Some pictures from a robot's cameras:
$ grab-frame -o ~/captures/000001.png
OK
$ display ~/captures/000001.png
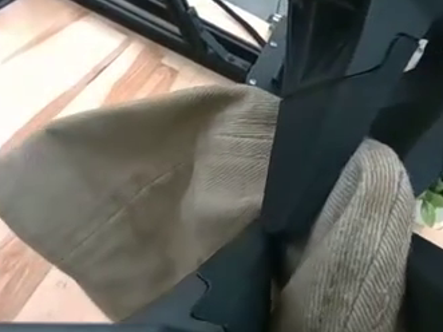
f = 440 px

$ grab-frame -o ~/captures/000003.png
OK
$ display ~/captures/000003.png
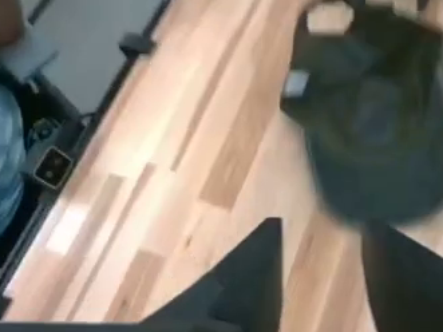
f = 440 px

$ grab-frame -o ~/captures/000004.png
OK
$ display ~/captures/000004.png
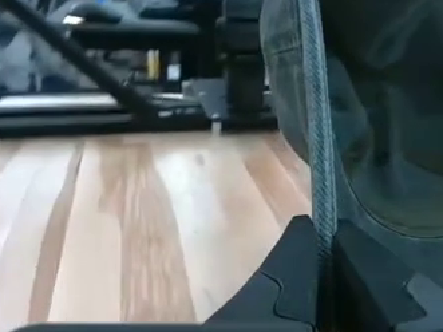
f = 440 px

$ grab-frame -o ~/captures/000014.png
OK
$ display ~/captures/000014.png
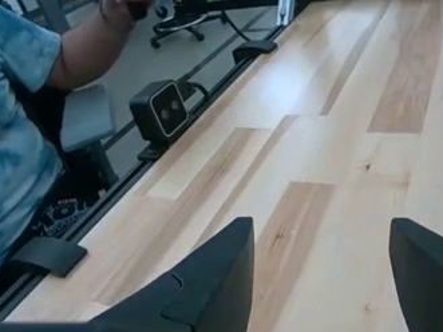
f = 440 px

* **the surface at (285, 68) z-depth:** 20.7 inches.
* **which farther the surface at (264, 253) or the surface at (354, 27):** The surface at (354, 27).
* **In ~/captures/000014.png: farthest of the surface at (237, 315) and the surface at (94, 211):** The surface at (94, 211).
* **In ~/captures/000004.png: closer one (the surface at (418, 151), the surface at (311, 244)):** The surface at (311, 244).
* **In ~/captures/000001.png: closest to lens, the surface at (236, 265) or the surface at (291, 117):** The surface at (236, 265).
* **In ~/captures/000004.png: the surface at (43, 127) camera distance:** 22.7 inches.
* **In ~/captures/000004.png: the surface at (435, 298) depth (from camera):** 2.4 inches.
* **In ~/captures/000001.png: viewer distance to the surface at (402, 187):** 3.2 inches.
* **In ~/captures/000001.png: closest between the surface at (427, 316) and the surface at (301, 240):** The surface at (427, 316).
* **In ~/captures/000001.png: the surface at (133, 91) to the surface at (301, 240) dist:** 18.4 inches.
